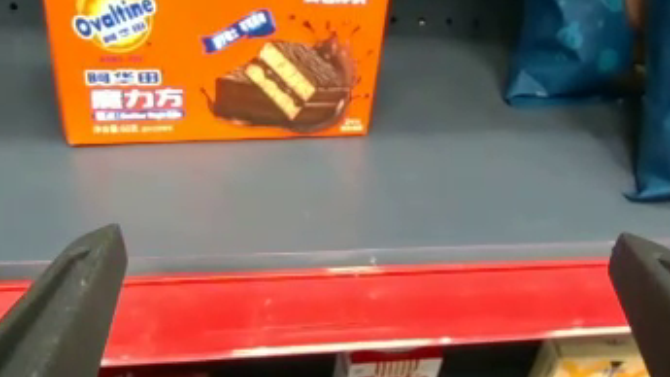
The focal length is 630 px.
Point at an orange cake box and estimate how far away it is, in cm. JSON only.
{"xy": [216, 34], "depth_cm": 32.2}
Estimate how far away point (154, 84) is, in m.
0.330
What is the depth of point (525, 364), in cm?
77.2
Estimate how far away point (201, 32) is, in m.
0.319
